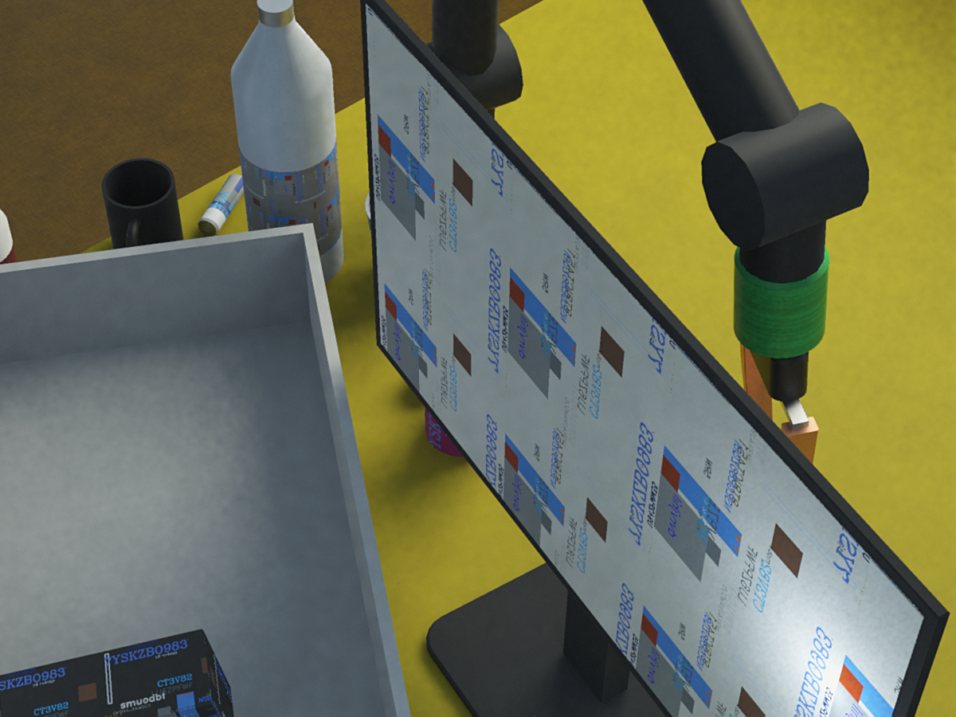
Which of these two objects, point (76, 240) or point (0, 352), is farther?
point (76, 240)

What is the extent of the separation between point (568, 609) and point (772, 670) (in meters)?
0.325

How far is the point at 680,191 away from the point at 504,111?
209 mm

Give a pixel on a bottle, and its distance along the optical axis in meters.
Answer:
[288,131], 1.697 meters

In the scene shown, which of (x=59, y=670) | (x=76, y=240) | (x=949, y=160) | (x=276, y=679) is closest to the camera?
(x=59, y=670)

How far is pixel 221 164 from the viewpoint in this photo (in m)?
3.080

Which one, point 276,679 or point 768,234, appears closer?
point 768,234

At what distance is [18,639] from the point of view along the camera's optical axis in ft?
5.221

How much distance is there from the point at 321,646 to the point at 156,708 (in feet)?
0.659

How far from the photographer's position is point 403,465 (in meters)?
1.715

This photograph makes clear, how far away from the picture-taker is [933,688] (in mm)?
1571

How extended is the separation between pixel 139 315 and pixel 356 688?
1.388ft

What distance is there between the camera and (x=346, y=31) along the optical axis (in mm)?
3294

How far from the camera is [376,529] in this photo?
5.478 feet

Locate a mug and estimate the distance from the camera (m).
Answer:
(141, 204), 1.880 m

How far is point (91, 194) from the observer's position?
303.3 centimetres

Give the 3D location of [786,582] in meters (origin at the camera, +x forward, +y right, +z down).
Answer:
(1.156, 0.183, 0.133)

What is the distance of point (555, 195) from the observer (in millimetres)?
1224

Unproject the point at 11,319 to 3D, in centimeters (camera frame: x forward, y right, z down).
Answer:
(174.3, -41.6, -3.5)
